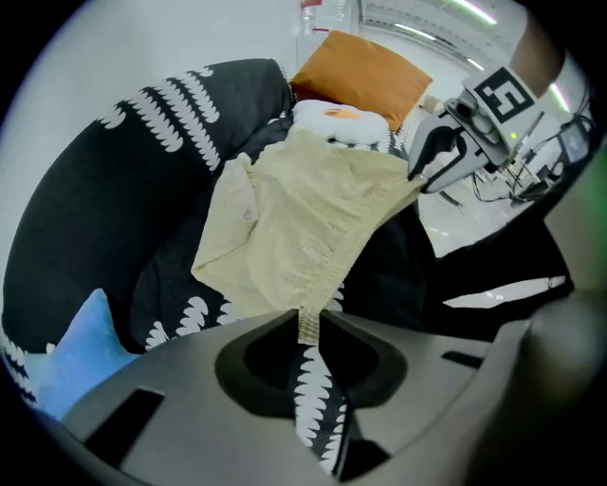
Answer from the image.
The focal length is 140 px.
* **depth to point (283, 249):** 7.9in
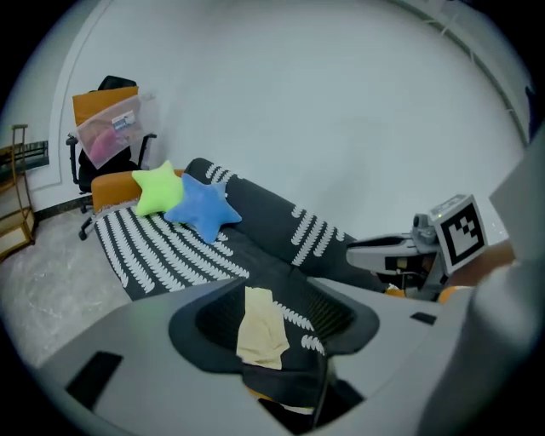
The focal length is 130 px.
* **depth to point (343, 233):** 22.6in
